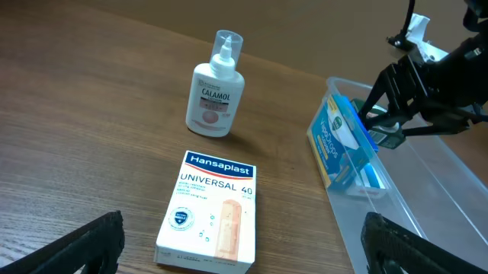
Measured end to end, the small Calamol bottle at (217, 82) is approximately 13.8 cm.
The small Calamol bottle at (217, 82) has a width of 6.2 cm.
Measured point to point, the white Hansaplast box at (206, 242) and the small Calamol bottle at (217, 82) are 17.2 cm apart.
